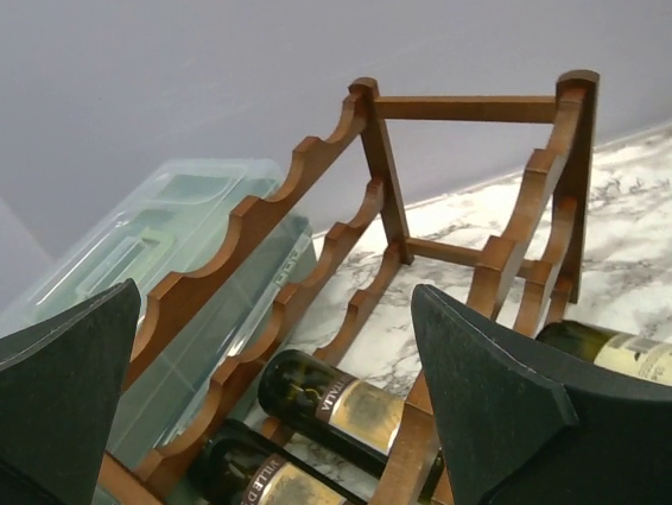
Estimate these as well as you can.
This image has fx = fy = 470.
Q: What's the horizontal direction, as seen in this image, that the dark wooden rack near (557,170) should be moved to line up with the gripper?
A. left B. right
A: A
Q: As seen in the picture, which way should the gripper move horizontally to make room between itself and the olive-green wine bottle near (631,354)?
A. right B. left
A: B
Q: To drag the dark wooden rack near (557,170) across to the olive-green wine bottle near (631,354), does it go up or down in the image?
A. down B. up
A: A
